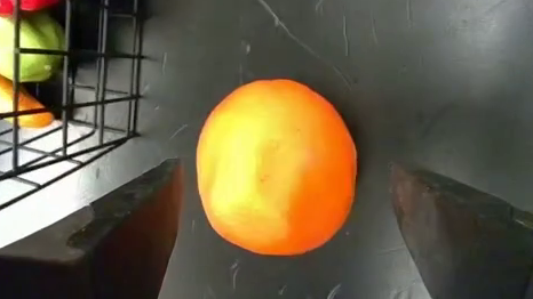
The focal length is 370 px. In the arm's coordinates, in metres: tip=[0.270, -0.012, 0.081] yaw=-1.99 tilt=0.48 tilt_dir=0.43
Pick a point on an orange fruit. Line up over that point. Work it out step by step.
Orange fruit: at (277, 166)
Going straight down, the gripper lands at: (303, 163)
Error right in the picture ≈ -0.008 m
Error up in the picture ≈ -0.001 m
Picture right, in the arm's axes = (cos(yaw), sin(yaw)) = (cos(-1.99), sin(-1.99)) = (-0.407, -0.913)
Picture up, in the arm's axes = (-sin(yaw), cos(yaw)) = (0.913, -0.407)
Move = error right * picture right + error up * picture up = -0.008 * (-0.407, -0.913) + (-0.001) * (0.913, -0.407) = (0.002, 0.008) m
New position = tip + move = (0.270, -0.012) + (0.002, 0.008) = (0.272, -0.004) m
Distance to move = sqrt(0.002^2 + 0.008^2) = 0.008 m
Already lined up (within 0.02 m)? 0.008 < 0.02, so yes
